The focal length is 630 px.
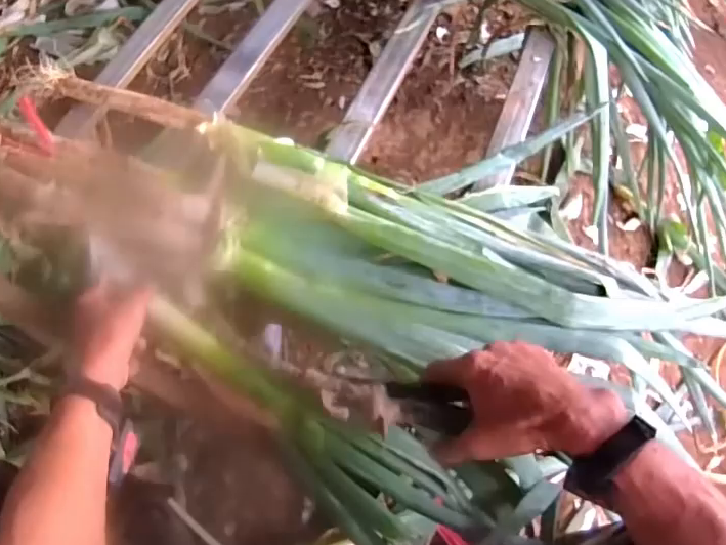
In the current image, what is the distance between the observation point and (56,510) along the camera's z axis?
34.4 centimetres

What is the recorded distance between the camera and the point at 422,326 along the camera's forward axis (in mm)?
573

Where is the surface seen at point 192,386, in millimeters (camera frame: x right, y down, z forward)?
(-168, 115, 603)

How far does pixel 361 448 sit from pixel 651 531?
28.0 centimetres

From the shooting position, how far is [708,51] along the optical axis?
4.351 feet

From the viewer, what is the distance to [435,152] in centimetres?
109.5

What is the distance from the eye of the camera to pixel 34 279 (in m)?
0.644

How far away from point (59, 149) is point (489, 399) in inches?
21.02

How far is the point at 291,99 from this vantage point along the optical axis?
3.623 ft

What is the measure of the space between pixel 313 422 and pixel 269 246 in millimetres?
172

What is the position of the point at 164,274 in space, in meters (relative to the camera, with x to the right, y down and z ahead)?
(-0.200, 0.002, 0.615)

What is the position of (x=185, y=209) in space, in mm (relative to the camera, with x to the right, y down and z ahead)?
(-178, -64, 615)

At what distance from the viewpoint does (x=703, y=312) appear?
0.648 m

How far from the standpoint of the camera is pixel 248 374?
58.2 centimetres

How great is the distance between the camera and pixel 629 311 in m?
0.590
